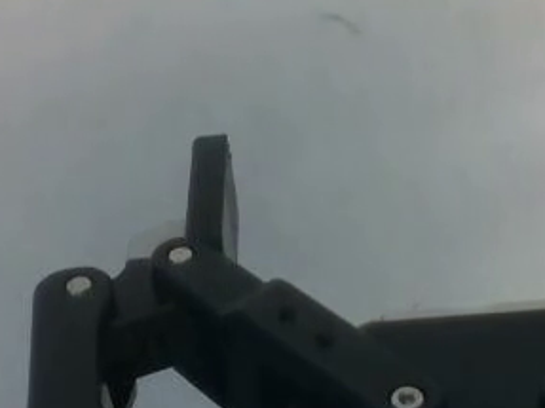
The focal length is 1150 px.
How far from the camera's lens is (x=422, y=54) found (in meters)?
0.41

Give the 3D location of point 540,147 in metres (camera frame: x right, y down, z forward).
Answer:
(0.100, -0.021, 0.433)

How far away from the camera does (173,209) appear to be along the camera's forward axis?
43.7cm

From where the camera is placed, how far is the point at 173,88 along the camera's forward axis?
1.341 ft

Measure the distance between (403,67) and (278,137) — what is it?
0.168 ft

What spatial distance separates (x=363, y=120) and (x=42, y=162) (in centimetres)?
11.7

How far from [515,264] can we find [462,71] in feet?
0.30

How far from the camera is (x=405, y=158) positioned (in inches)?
16.98

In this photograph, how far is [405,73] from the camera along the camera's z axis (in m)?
0.41

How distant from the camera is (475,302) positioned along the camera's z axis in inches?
18.58

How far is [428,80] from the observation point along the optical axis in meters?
0.41

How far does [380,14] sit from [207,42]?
60 mm

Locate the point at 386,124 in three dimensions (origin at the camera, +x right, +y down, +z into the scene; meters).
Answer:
(0.041, -0.029, 0.423)

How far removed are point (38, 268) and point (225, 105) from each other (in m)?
0.10

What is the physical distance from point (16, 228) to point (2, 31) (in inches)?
3.13

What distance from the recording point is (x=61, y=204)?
431 mm

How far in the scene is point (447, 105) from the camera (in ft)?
1.38

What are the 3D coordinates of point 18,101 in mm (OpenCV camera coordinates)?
(-88, -35, 407)
